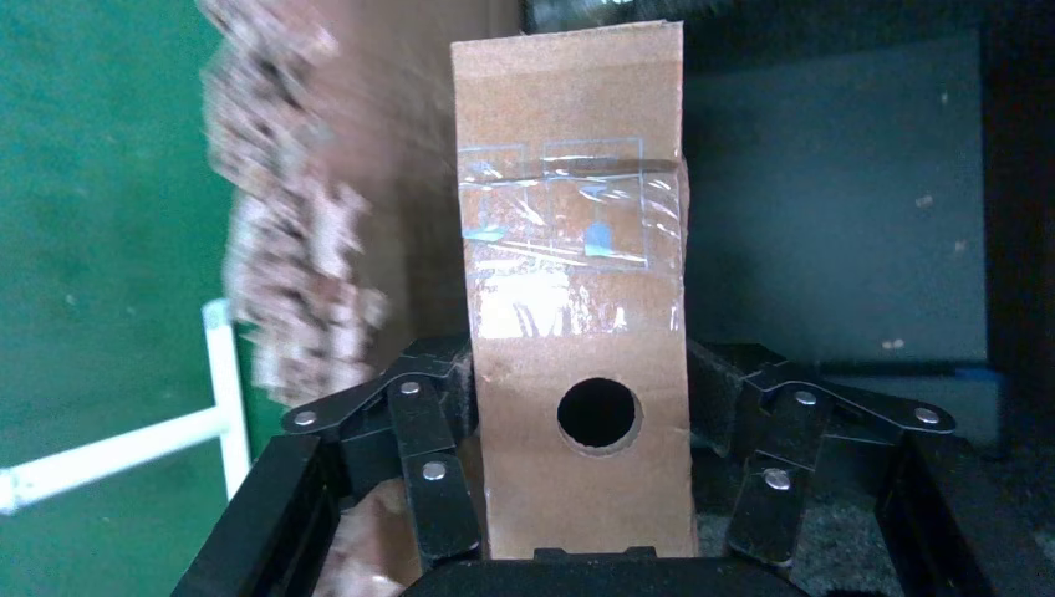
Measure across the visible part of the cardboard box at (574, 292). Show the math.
Actual size ~ 5.4 cm
Edges: (466, 297), (683, 289)
Size in the image = sqrt((683 - 466)**2 + (297 - 289)**2) = 217 px
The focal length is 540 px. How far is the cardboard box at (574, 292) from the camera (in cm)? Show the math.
Depth = focal length * actual size / size in the image = 540 * 5.4 / 217 = 13.4 cm
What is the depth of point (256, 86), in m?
0.137
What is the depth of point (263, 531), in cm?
8.3
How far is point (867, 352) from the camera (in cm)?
27.3
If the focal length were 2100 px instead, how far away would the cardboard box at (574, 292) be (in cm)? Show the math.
Depth = focal length * actual size / size in the image = 2100 * 5.4 / 217 = 52.3 cm
